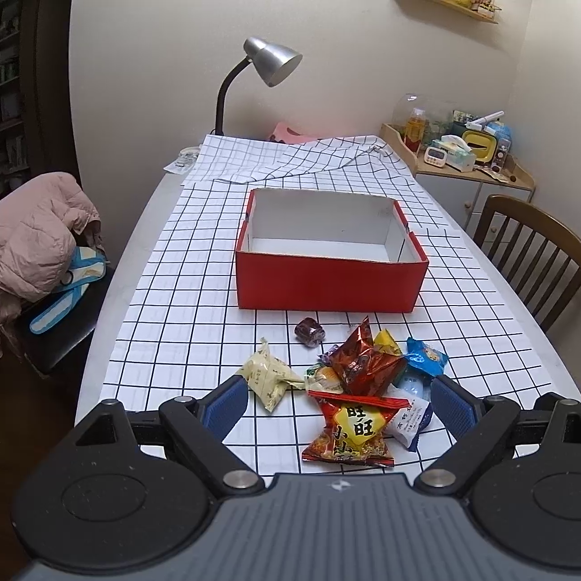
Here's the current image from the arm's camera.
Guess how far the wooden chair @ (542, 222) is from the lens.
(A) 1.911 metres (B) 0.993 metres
B
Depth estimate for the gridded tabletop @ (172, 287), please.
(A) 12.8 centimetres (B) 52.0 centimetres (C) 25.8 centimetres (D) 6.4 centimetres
B
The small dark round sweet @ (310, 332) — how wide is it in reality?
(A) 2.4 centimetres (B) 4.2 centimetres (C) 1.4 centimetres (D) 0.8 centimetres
B
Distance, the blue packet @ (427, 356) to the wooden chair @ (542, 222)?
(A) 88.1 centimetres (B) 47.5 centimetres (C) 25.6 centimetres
A
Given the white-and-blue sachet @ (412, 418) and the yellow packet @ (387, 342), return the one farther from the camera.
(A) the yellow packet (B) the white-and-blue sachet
A
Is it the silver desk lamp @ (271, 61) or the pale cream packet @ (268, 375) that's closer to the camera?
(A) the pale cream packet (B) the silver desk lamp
A
